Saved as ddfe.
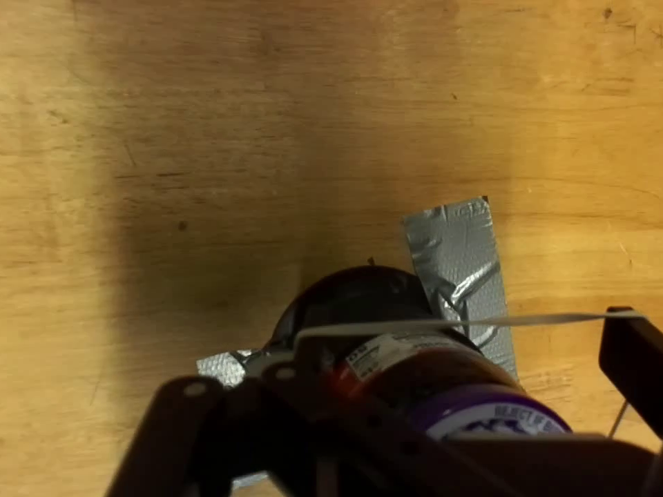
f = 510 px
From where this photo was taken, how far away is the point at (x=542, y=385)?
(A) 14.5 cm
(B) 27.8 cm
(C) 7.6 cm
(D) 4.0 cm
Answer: B
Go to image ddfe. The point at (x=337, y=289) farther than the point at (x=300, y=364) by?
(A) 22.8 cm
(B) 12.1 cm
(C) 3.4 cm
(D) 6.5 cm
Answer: B
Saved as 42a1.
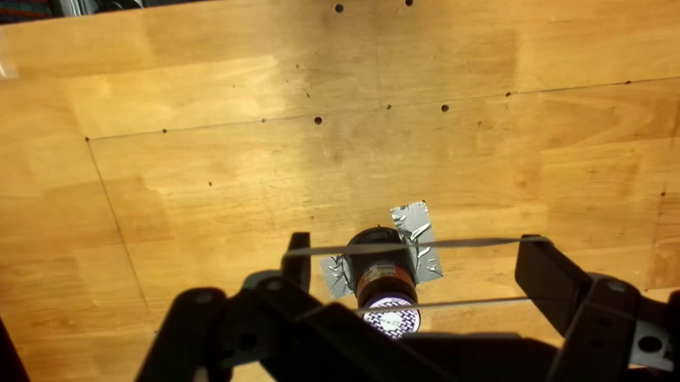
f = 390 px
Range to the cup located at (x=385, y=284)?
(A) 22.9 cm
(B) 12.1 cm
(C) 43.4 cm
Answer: C
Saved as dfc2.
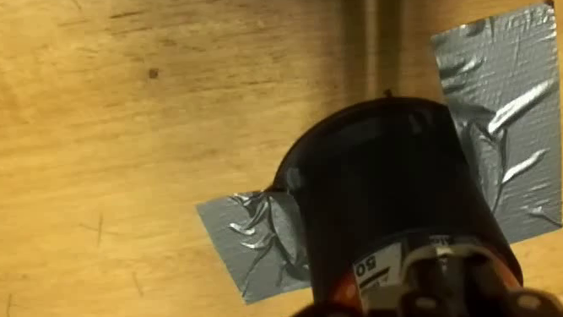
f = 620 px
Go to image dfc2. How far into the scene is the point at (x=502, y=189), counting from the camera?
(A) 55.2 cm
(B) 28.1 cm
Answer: B
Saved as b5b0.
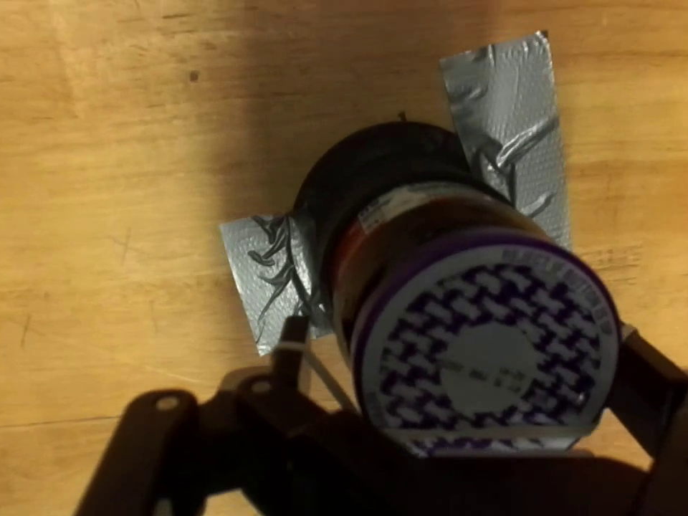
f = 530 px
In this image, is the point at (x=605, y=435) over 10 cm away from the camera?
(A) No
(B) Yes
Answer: B
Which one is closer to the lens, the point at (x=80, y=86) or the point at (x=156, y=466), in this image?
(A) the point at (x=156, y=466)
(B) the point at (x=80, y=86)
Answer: A
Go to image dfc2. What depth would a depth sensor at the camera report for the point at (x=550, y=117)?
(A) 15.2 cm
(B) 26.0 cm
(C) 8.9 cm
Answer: B
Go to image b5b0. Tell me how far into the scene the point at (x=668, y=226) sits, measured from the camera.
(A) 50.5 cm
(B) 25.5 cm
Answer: B
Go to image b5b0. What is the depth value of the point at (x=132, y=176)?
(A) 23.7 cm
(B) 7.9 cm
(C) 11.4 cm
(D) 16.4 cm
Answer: A
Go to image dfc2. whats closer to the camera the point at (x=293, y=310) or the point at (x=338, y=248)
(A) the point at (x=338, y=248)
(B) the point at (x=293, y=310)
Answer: A
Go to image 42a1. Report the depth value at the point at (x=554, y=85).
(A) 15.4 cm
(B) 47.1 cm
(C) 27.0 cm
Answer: B
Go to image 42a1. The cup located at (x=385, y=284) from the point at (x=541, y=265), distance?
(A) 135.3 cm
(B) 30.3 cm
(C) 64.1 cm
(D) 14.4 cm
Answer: B
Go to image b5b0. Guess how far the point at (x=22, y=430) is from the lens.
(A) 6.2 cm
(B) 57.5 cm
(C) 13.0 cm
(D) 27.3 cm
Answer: D
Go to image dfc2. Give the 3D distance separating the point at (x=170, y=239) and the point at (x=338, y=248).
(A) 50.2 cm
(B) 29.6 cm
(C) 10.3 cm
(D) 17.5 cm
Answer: C
